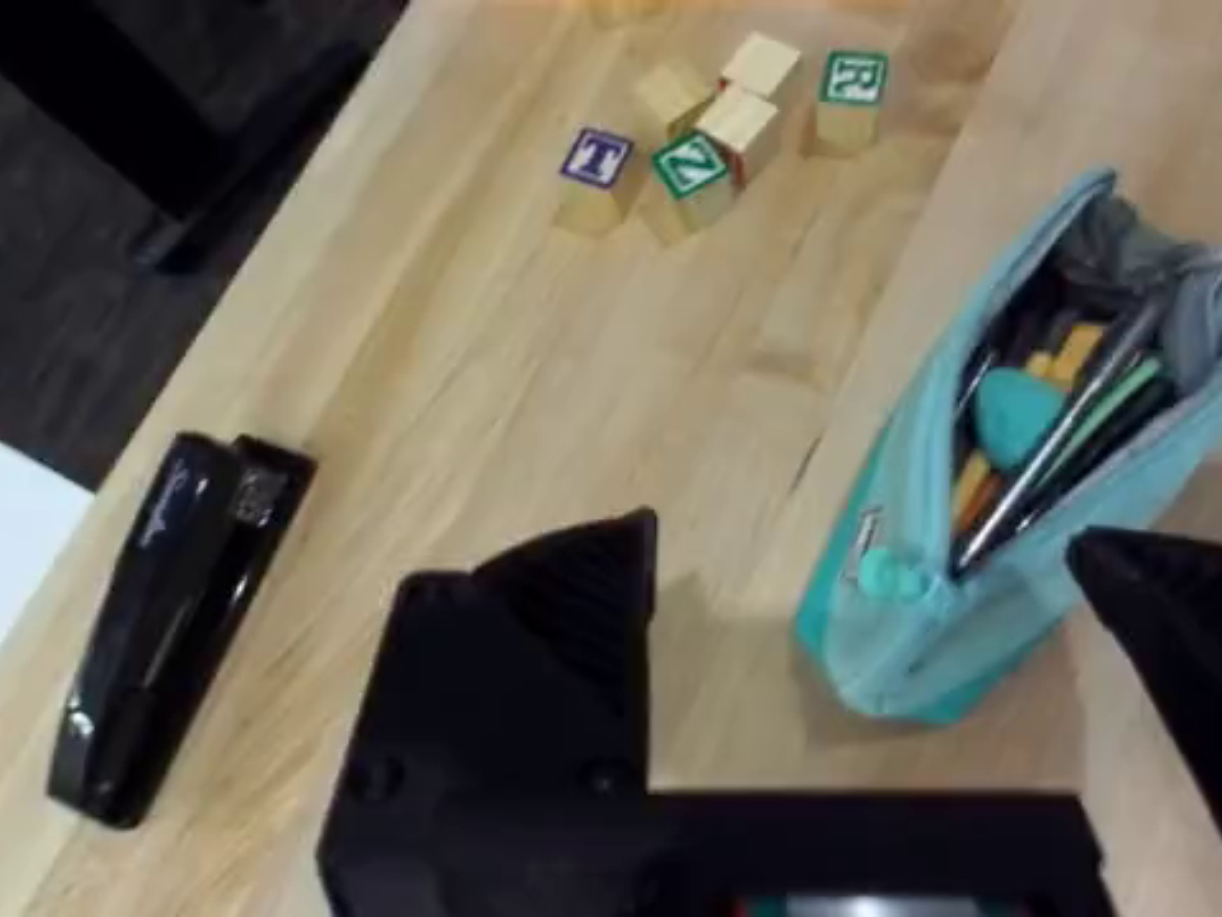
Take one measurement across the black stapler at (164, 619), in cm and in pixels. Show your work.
Real size: about 6.1 cm
Edge pixels: (107, 592), (224, 649)
Size in pixels = sqrt((224 - 107)^2 + (649 - 592)^2) = 130 px
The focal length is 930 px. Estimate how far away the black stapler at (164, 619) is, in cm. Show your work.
Distance from the camera = focal length * real size / size in pixels = 930 * 6.1 / 130 = 43.6 cm
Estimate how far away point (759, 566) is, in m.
0.410
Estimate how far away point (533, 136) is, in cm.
49.3
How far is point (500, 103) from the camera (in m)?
0.502
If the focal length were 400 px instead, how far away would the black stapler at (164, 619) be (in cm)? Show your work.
Distance from the camera = focal length * real size / size in pixels = 400 * 6.1 / 130 = 18.8 cm
